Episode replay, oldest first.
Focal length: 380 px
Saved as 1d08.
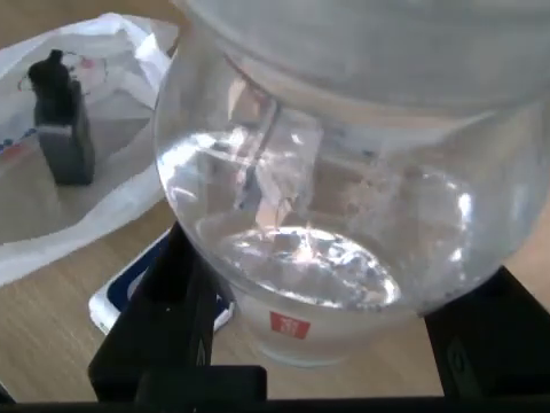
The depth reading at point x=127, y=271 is 319 millimeters.
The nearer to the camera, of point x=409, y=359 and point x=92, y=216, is point x=92, y=216.
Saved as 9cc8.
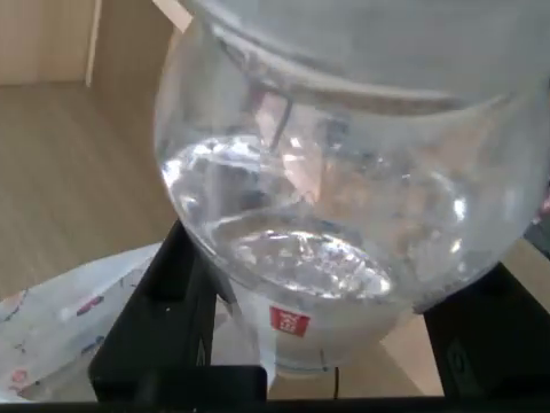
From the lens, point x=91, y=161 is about 562 millimeters away.
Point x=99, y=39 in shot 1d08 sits 381 millimeters from the camera.
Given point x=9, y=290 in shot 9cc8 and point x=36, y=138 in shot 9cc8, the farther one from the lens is point x=36, y=138 in shot 9cc8.
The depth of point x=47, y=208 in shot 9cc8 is 483 millimeters.
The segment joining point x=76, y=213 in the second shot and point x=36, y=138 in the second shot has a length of 148 millimeters.
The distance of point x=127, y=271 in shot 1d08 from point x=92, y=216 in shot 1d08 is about 64 millimeters.
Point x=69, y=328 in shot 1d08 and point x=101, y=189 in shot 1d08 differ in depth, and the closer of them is point x=69, y=328 in shot 1d08.
